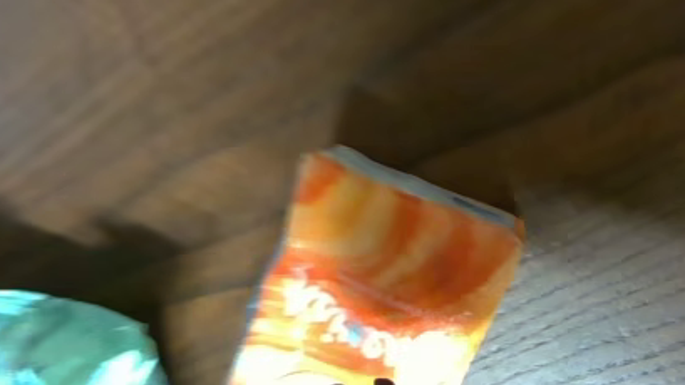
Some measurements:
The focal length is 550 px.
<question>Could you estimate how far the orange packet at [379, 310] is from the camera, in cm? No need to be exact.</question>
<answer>The orange packet at [379, 310] sits about 12 cm away.</answer>
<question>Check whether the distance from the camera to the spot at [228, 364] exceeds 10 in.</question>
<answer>no</answer>
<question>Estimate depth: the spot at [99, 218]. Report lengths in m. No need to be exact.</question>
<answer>It's 0.18 m away.</answer>
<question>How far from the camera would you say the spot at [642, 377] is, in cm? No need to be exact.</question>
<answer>Around 13 cm.</answer>
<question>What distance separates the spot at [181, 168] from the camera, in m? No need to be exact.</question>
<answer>I'd estimate 0.17 m.</answer>
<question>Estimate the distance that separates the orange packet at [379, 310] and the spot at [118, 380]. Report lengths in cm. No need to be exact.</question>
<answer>~7 cm</answer>
